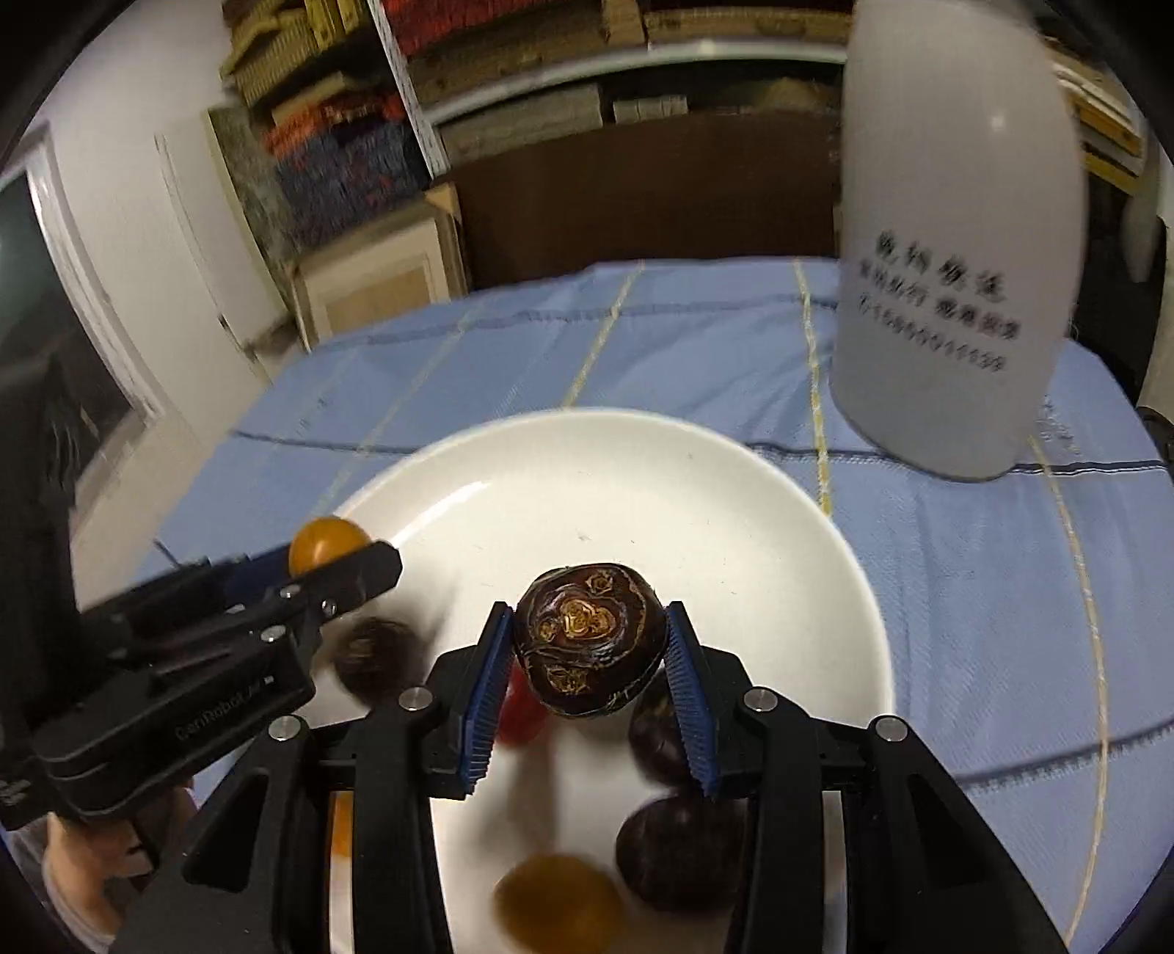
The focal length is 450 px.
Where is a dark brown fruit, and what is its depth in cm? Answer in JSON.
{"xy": [588, 627], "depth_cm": 10.5}
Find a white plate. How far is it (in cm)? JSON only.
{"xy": [515, 498], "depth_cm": 22.3}
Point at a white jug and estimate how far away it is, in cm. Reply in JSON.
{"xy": [915, 349], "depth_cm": 15.7}
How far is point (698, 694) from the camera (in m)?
0.081
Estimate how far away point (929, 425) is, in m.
0.173
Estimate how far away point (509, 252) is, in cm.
93.2
